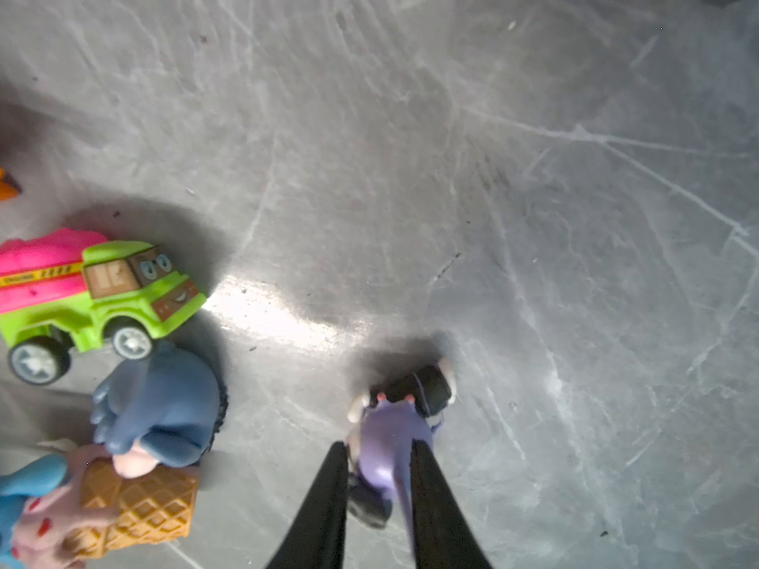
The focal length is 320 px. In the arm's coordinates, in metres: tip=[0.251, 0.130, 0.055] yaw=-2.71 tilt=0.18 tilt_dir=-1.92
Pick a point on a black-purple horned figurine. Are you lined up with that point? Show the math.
Black-purple horned figurine: pixel (389, 427)
Spot straight below the gripper: (374, 406)
Offset right in the picture ≈ 0.006 m
Offset up in the picture ≈ -0.005 m
Picture right, in the arm's axes = (cos(yaw), sin(yaw)) = (cos(-2.71), sin(-2.71)) = (-0.908, -0.418)
Picture up, in the arm's axes = (-sin(yaw), cos(yaw)) = (0.418, -0.908)
Move = offset right * picture right + offset up * picture up = 0.006 * (-0.908, -0.418) + (-0.005) * (0.418, -0.908) = (-0.008, 0.002) m
New position = tip + move = (0.251, 0.130) + (-0.008, 0.002) = (0.243, 0.132) m
Distance to move = sqrt((-0.008)^2 + 0.002^2) = 0.008 m
Lined up (within 0.02 m)? 0.008 < 0.02, so yes
